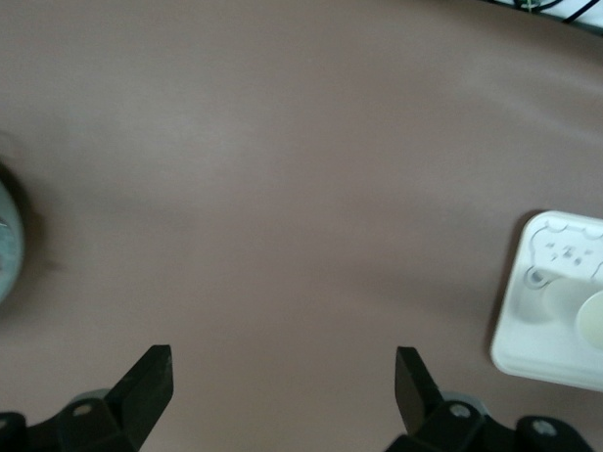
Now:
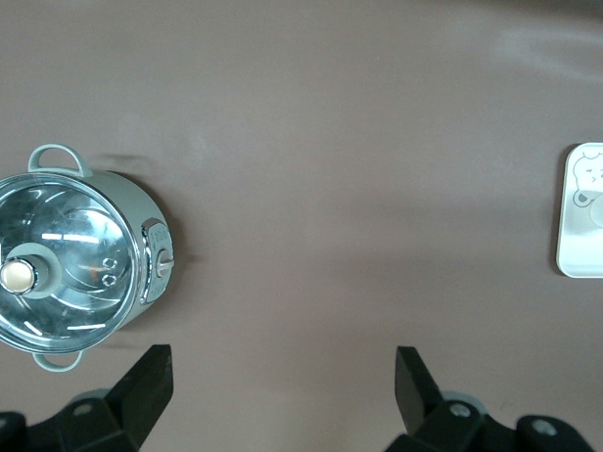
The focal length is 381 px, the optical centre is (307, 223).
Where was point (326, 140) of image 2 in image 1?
[232, 151]
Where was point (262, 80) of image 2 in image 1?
[165, 65]
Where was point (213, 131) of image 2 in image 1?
[97, 117]
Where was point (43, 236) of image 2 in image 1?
out of view
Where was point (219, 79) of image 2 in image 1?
[112, 55]
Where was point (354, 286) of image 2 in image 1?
[241, 333]
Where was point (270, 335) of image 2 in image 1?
hidden
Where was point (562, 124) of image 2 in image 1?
[527, 183]
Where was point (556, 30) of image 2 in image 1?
[538, 65]
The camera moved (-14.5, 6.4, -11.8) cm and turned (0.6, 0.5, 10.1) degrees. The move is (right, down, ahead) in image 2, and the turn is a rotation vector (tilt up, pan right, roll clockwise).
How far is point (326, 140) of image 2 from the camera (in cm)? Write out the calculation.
Match in image 1: (232, 151)
Lens distortion: small
Corrected for the turn = (232, 151) rotated by (-0.6, -0.5, -10.1) degrees = (218, 170)
Parallax in x = 218 - 326 = -108 px
Pixels from centre = 218 - 307 = -89 px
Depth = (focal length * move right - pixels from centre * move ahead) / parallax = (381 * (-14.5) - (-89) * (-11.8)) / (-108) = (-5524.5 - 1050.2) / (-108) = -6574.7 / (-108) = 60.9 cm
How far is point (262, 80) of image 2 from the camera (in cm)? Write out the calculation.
Match in image 1: (165, 65)
Lens distortion: small
Corrected for the turn = (165, 65) rotated by (-0.6, -0.5, -10.1) degrees = (137, 97)
Parallax in x = 137 - 262 = -125 px
Pixels from centre = 137 - 307 = -170 px
Depth = (focal length * move right - pixels from centre * move ahead) / parallax = (381 * (-14.5) - (-170) * (-11.8)) / (-125) = (-5524.5 - 2006) / (-125) = -7530.5 / (-125) = 60.2 cm
